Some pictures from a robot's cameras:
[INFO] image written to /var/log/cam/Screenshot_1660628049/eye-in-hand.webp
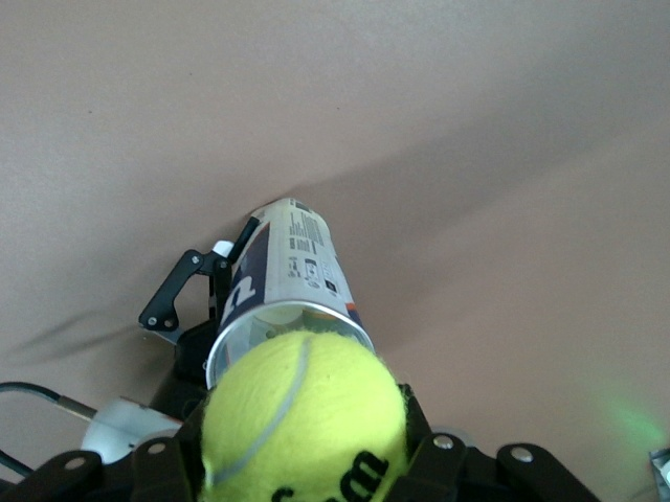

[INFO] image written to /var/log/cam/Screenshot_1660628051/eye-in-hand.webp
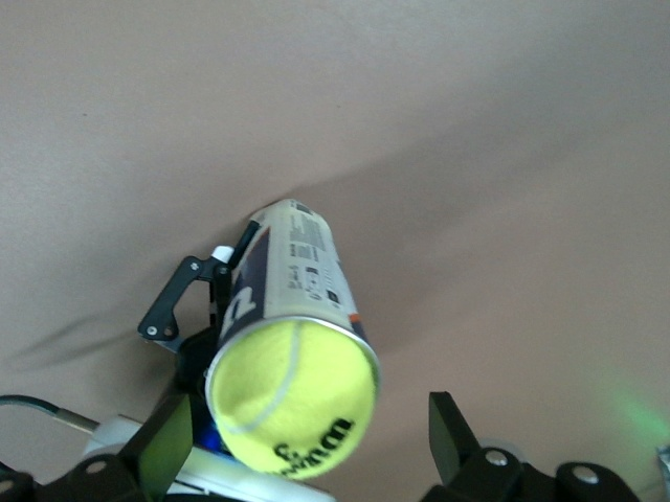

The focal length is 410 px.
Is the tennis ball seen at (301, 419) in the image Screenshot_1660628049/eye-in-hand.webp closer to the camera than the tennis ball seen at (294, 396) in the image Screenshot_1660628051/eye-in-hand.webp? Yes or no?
Yes
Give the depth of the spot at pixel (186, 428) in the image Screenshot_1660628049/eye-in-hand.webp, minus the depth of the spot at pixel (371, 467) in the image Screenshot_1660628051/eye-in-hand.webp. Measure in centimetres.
-37.0
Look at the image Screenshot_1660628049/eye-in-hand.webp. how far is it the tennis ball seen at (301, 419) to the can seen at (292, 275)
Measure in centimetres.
8.9
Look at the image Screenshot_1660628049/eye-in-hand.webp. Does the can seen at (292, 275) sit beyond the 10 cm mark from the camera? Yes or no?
Yes
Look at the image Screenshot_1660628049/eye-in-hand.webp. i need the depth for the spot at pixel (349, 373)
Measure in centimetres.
12.1
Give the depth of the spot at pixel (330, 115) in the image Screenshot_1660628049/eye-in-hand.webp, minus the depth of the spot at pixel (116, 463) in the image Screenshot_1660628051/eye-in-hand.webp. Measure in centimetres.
23.5
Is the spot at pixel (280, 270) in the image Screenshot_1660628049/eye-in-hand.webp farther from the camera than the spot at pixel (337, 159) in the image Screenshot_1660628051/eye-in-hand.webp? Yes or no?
No
